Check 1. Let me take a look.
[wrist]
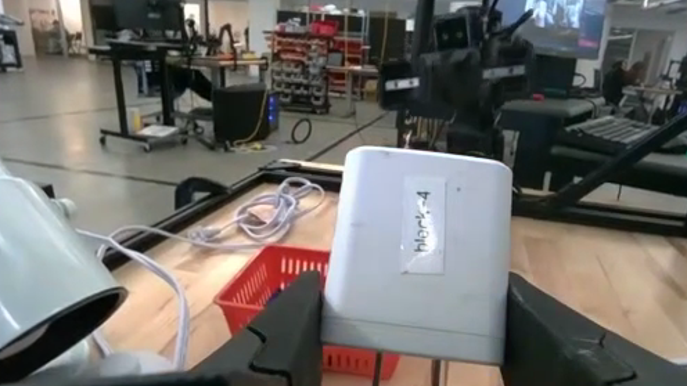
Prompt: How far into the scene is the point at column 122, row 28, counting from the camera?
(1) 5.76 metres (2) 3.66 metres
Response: 2

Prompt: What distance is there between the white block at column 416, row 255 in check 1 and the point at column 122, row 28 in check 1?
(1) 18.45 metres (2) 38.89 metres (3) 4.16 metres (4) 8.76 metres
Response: 3

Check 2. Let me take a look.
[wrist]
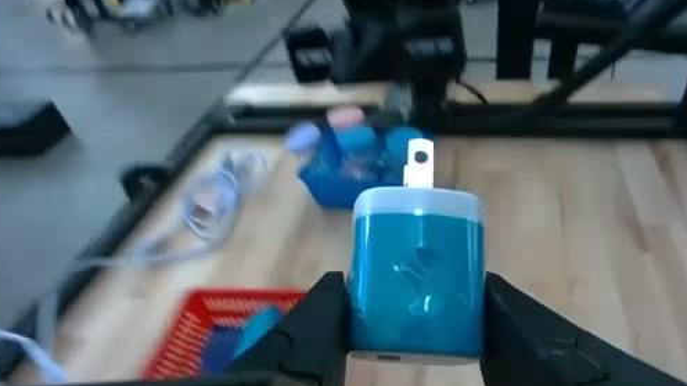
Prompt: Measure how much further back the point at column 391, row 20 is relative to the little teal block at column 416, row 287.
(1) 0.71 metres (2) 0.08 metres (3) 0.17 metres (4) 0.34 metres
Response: 4

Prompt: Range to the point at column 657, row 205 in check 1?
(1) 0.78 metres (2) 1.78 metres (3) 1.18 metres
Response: 1

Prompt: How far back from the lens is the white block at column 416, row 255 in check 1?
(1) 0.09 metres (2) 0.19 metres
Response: 1

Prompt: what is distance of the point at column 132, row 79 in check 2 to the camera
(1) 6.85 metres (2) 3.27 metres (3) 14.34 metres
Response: 2

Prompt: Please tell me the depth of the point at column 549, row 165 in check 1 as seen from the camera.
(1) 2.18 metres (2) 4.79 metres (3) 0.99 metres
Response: 3

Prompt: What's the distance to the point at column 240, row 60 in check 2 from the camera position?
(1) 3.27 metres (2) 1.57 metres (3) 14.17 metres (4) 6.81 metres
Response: 1

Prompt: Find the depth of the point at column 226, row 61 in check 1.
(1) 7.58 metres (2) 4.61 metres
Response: 2

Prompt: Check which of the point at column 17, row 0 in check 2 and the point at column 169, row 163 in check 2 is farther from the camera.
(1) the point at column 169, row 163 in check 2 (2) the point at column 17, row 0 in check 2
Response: 2

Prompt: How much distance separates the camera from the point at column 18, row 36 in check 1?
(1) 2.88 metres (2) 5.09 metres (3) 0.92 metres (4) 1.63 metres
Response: 2

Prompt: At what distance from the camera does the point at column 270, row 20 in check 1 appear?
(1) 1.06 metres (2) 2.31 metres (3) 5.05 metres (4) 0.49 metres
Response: 3

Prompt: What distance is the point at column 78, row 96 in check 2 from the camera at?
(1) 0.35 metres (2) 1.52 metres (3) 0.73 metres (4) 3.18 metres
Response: 4

